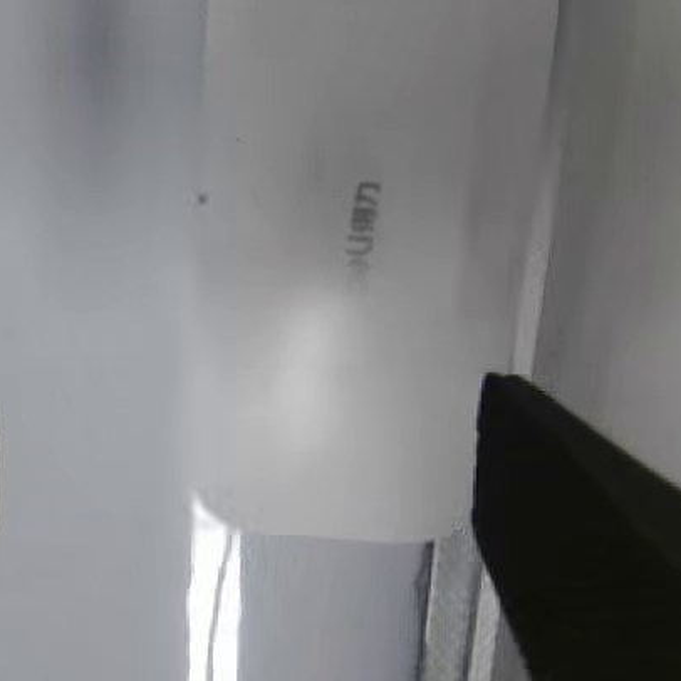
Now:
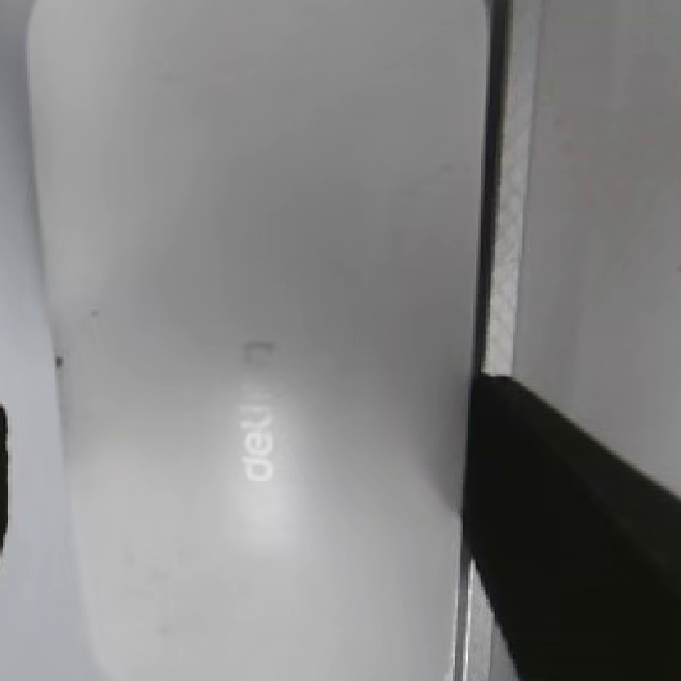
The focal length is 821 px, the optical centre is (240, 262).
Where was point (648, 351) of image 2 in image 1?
out of view
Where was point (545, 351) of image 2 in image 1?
[600, 241]
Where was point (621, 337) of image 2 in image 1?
[662, 231]
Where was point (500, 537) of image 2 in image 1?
on the gripper
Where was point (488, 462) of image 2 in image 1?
on the gripper
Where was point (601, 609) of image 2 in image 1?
on the gripper
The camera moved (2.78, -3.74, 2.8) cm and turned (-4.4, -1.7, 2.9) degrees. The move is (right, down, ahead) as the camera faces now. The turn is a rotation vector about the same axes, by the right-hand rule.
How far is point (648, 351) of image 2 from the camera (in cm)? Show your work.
Match in image 1: out of view, so can't triangulate
Depth by eye ≈ 14.3 cm
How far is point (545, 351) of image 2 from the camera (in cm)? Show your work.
Match in image 1: (600, 241)
Lens distortion: small
Without the rotation = (600, 241) rotated by (4.4, 1.7, -2.9) degrees = (628, 158)
Disparity in y = 158 - 351 = -193 px
Pixels from centre = 158 - 262 = -104 px
Depth = (focal length × move down - pixels from centre × move ahead) / disparity = (821 × (-3.74) - (-104) × 2.8) / (-193) = (-3070.54 - (-291.2)) / (-193) = -2779.34 / (-193) = 14.4 cm
